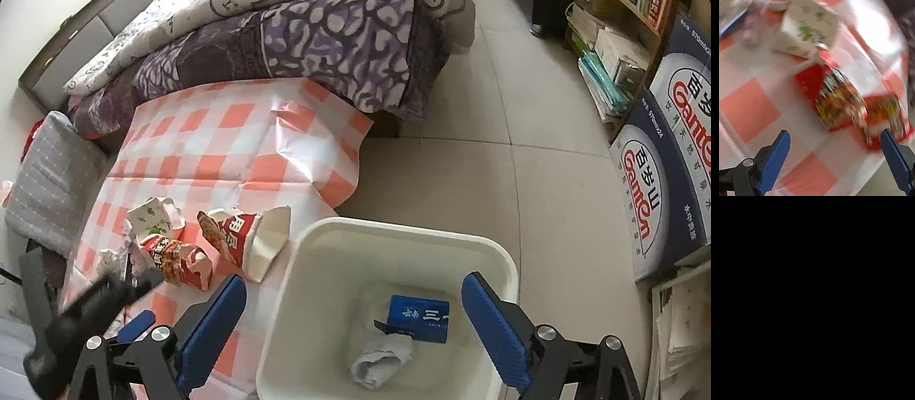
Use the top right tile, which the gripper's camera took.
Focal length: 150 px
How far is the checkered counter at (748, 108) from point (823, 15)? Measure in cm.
Roughly 15.2 cm.
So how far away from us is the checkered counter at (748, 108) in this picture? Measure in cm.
Roughly 16.4 cm from the viewpoint.
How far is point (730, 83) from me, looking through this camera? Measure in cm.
Its depth is about 16.1 cm.
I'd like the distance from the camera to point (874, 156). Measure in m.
Approximately 0.212 m.
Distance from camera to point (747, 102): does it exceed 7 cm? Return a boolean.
true
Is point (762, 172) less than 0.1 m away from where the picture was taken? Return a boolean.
true
